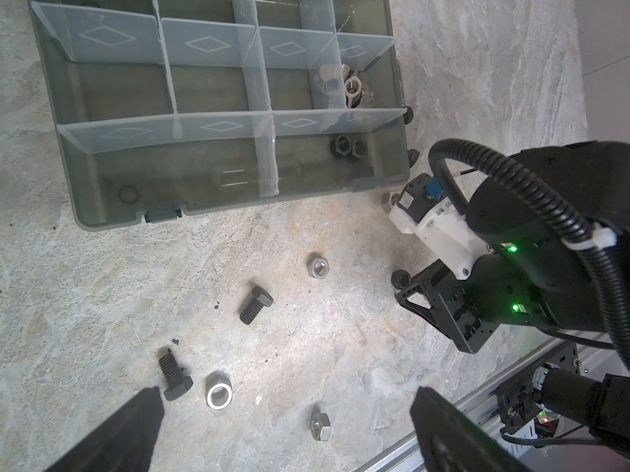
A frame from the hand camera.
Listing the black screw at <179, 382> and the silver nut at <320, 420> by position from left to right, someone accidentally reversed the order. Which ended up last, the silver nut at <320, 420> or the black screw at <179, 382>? the black screw
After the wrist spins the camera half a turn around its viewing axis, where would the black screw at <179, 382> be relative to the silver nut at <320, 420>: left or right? right
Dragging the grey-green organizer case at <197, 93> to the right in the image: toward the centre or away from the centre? toward the centre
